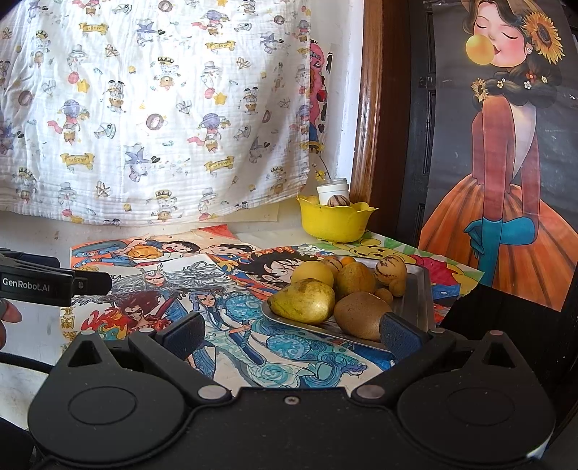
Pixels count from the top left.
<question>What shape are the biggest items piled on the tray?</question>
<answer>They are rounded and roughly oval, with slightly uneven outlines.</answer>
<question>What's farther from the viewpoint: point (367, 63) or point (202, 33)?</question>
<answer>point (367, 63)</answer>
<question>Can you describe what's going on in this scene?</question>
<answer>A black gripper is reaching toward a table covered with a colorful cartoon-style cloth. A dark tray holding a pile of yellowish and brown, fruit-like or potato-like items sits on it, with a yellow container behind. A white curtain printed with small cartoon characters hangs on the left, and a dark panel with a painted woman blowing a yellow bubble is on the right.</answer>
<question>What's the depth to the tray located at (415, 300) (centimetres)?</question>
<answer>37 centimeters</answer>
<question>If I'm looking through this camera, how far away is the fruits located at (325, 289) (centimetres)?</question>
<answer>29 centimeters</answer>
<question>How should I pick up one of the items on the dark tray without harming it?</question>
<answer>Gently, without squeezing hard.</answer>
